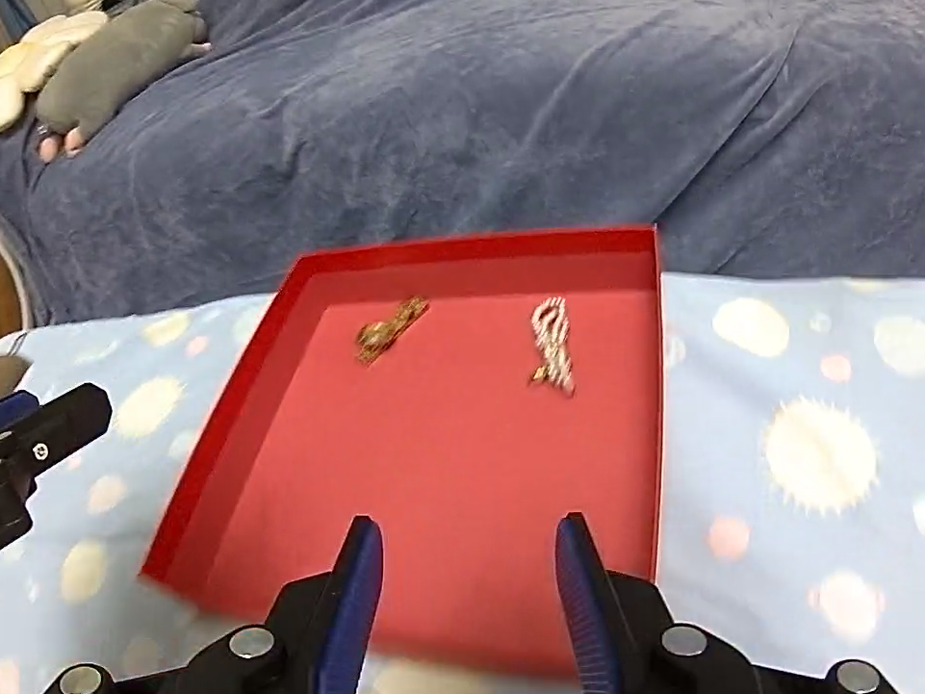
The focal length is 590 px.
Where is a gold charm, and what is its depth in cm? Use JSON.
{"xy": [377, 338], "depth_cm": 37.4}
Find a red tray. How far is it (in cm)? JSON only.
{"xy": [442, 442], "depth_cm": 32.3}
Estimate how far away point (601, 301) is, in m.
0.357
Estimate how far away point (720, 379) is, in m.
0.305
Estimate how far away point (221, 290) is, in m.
0.999
